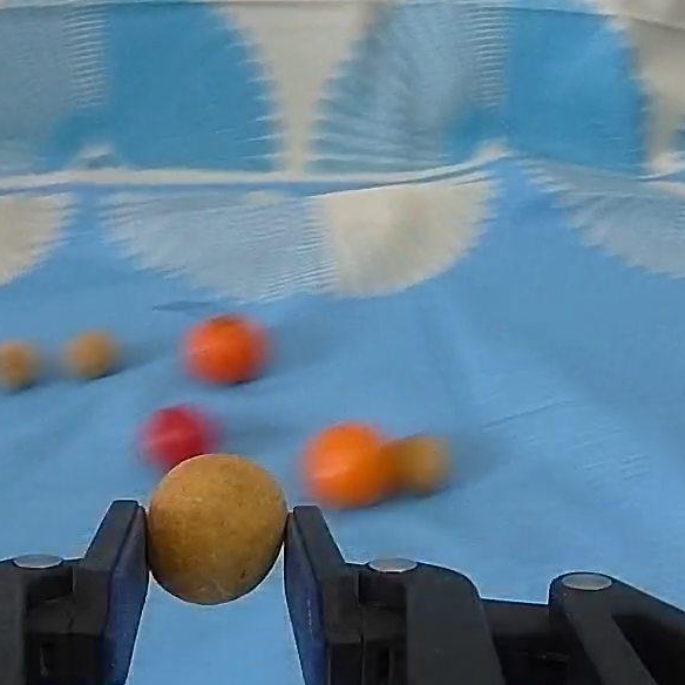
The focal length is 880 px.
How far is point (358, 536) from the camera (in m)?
0.351
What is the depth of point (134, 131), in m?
0.620
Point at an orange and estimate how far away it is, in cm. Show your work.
Position in the image: (347, 467)
Endpoints: (301, 475), (391, 457)
Apparent span = √((391 − 301)² + (475 − 457)²) = 92 px
Actual span ≈ 3.9 cm
Distance from the camera = focal length × actual span / apparent span = 880 × 3.9 / 92 = 37.3 cm
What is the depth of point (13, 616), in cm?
8.4
